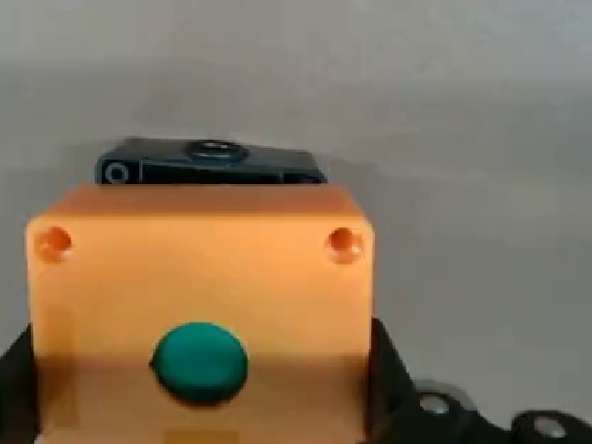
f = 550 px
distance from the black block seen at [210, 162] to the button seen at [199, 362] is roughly 6.3 cm
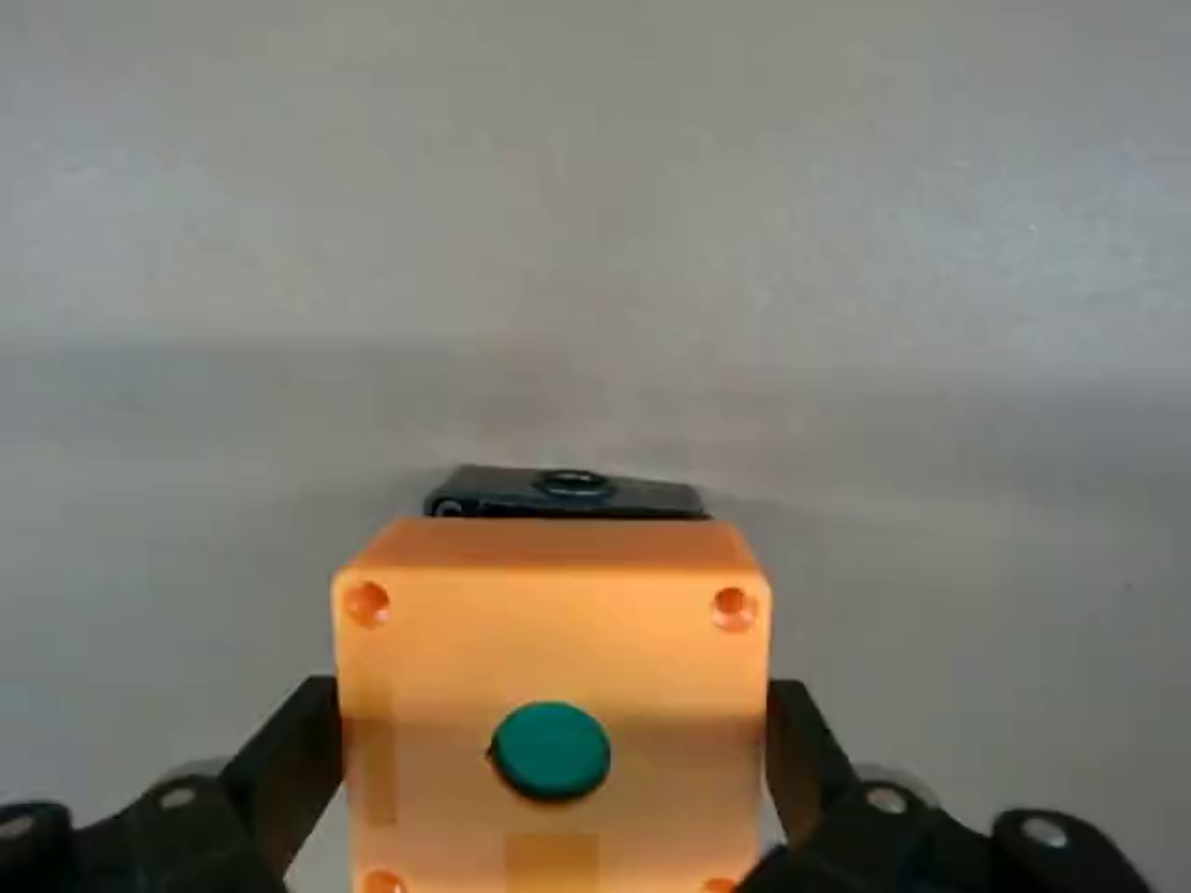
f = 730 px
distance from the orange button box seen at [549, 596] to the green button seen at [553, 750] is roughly 2.9 cm
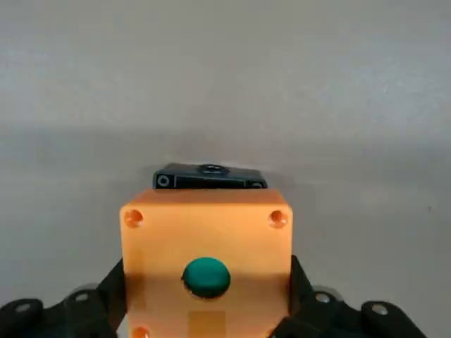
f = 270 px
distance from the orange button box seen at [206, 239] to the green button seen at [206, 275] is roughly 1.8 cm
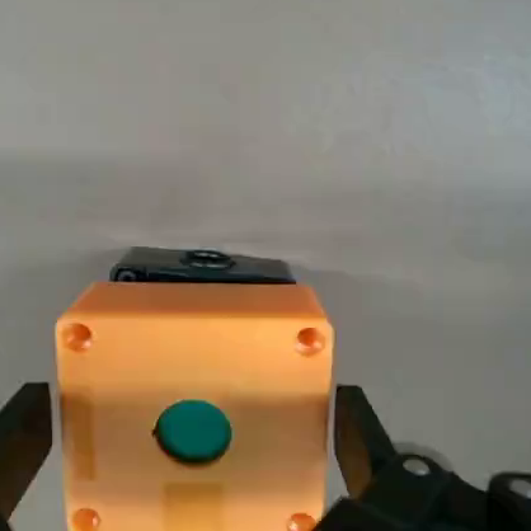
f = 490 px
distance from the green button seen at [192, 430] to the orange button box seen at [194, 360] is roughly 2.0 cm
